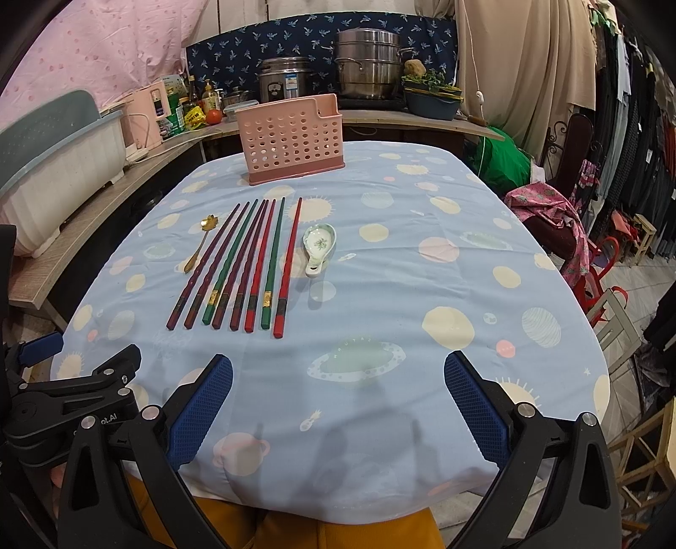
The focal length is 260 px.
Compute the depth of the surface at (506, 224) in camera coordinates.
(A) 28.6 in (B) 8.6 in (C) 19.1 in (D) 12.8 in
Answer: D
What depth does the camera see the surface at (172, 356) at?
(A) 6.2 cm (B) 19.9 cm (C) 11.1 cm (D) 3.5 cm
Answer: B
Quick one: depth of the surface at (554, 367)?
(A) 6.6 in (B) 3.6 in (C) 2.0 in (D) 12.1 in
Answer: A
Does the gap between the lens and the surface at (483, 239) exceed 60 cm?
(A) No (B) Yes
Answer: A
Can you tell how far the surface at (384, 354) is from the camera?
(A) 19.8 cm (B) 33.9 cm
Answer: A
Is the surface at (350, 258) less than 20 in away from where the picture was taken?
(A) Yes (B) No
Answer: A
